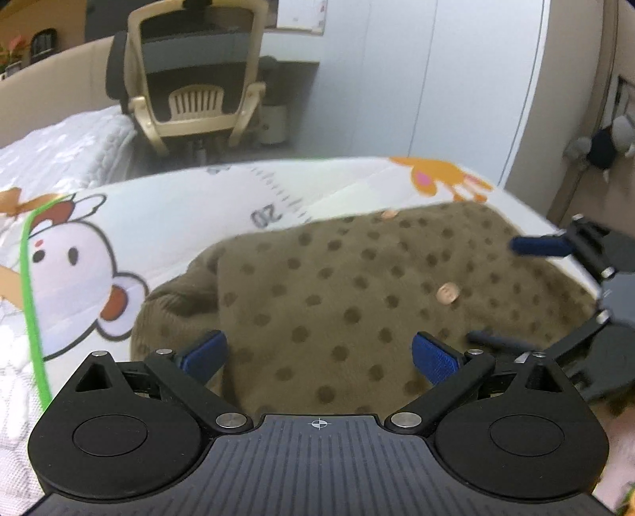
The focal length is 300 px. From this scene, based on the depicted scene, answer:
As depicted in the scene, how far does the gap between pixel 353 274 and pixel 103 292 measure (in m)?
0.190

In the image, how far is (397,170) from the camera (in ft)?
1.223

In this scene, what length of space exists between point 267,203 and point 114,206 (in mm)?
170

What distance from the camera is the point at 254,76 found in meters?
0.908

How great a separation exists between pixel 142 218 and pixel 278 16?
155.1 centimetres

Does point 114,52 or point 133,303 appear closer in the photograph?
point 133,303

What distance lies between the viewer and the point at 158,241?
0.242 m

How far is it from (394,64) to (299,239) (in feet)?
3.452

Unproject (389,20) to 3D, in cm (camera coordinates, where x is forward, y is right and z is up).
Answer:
(82.0, 27.8, 91.9)

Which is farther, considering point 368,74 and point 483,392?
point 368,74

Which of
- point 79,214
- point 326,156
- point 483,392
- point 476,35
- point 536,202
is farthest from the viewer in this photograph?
point 326,156

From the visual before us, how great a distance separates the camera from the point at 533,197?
0.825 meters

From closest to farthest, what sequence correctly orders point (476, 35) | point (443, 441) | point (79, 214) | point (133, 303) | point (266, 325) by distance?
point (443, 441) < point (266, 325) < point (133, 303) < point (79, 214) < point (476, 35)

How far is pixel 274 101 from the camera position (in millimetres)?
1751

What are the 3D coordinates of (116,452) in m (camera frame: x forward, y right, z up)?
(0.041, -0.039, -0.037)

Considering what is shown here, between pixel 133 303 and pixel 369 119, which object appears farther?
pixel 369 119

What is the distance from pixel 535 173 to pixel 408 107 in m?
0.499

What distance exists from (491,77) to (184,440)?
3.008 ft

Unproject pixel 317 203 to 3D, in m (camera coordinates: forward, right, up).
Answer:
(0.307, 0.003, 0.065)

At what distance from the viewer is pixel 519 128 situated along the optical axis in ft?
1.903

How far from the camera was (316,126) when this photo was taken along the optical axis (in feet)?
5.166

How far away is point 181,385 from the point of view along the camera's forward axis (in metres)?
0.074

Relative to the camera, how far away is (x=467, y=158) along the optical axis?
77.9 centimetres
